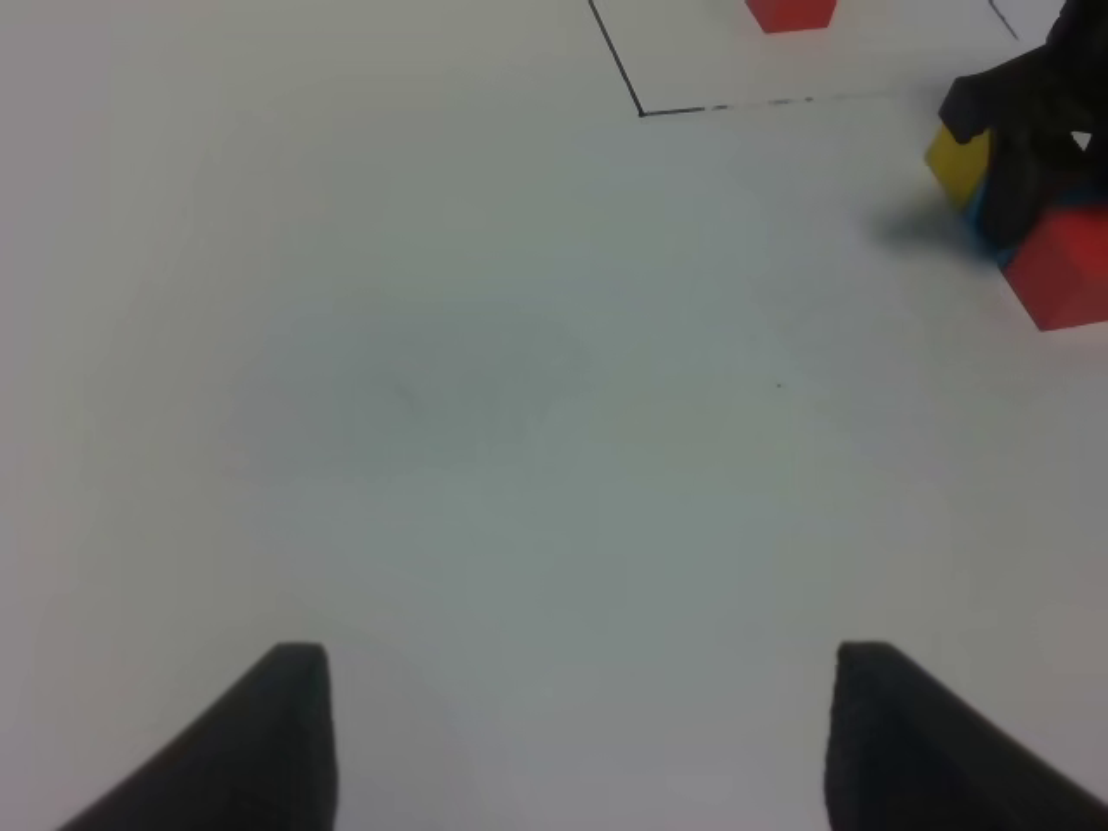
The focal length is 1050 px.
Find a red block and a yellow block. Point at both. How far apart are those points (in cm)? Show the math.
Red block: at (1056, 276), depth ≈ 44.9 cm
Yellow block: at (959, 165), depth ≈ 49.3 cm
Gap in the image plane ≈ 6.2 cm
Depth gap = 49.3 − 44.9 = 4.4 cm
Straight-line distance = √(gap in the image plane² + depth gap²) = √(6.2² + 4.4²) = 7.6 cm
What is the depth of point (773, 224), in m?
0.486
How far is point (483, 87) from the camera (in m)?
0.524
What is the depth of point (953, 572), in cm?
39.0
